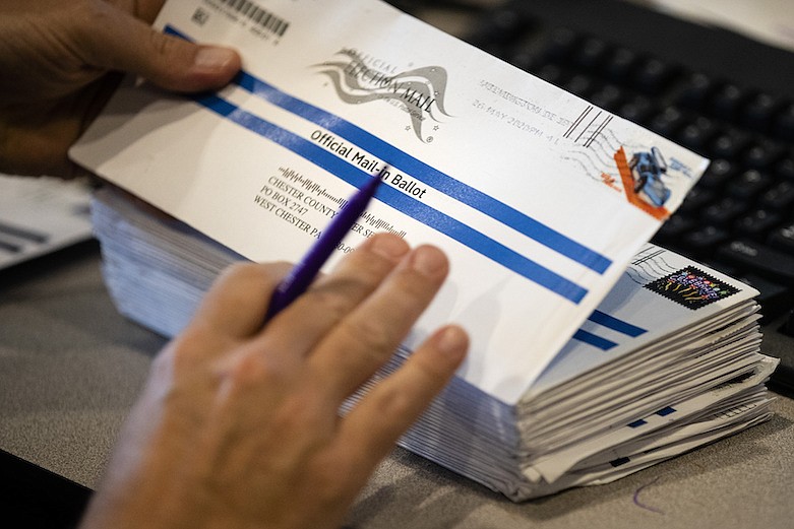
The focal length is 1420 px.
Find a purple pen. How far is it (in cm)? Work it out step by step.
Position in the image: (321, 250)
Edge pixels: (265, 321), (379, 177)
Size in pixels = sqrt((379 - 265)^2 + (321 - 177)^2) = 184 px
Actual size: about 6.4 cm
Depth = focal length * actual size / size in pixels = 1420 * 6.4 / 184 = 49.4 cm
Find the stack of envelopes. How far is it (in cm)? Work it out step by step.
Position in the image: (575, 402)
Edge pixels: (108, 280), (769, 412)
Size in pixels = sqrt((769 - 108)^2 + (412 - 280)^2) = 674 px
Actual size: about 25.4 cm
Depth = focal length * actual size / size in pixels = 1420 * 25.4 / 674 = 53.5 cm
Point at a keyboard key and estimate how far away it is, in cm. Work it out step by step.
Position in the image: (756, 223)
Edge pixels: (735, 229), (780, 217)
Size in pixels = sqrt((780 - 735)^2 + (229 - 217)^2) = 47 px
Actual size: about 2.1 cm
Depth = focal length * actual size / size in pixels = 1420 * 2.1 / 47 = 63.4 cm
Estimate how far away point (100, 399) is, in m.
0.59
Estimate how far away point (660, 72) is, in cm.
73.7
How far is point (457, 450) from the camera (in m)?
0.54
